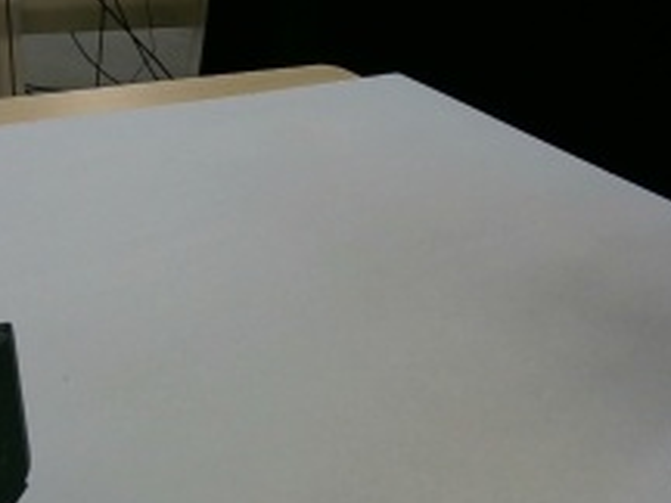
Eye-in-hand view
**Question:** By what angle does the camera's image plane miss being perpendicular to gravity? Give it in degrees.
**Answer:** 60

